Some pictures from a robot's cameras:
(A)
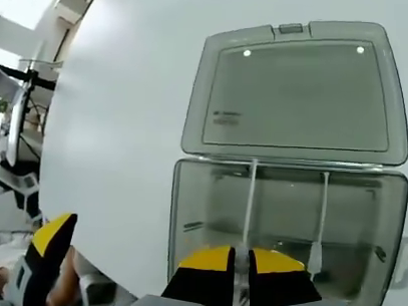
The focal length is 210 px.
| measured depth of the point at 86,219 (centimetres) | 31.7 |
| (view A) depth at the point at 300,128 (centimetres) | 13.2 |
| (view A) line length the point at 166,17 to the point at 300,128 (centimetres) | 27.4 |
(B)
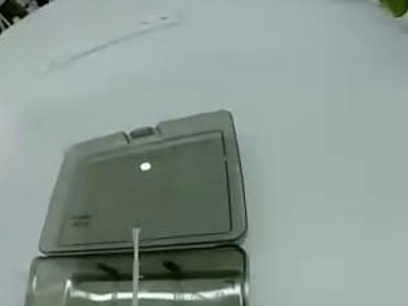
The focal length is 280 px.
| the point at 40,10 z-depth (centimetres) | 83.4 |
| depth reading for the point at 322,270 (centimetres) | 17.5 |
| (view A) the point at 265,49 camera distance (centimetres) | 15.5 |
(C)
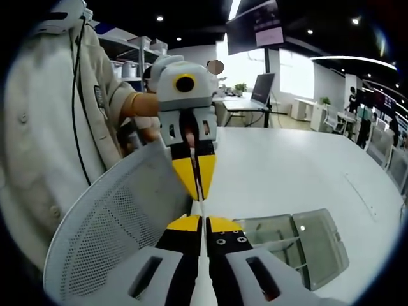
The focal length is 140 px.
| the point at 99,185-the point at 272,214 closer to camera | point at 99,185 |
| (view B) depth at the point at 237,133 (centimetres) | 26.1 |
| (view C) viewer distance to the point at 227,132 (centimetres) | 68.0 |
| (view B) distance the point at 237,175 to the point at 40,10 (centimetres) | 104.9 |
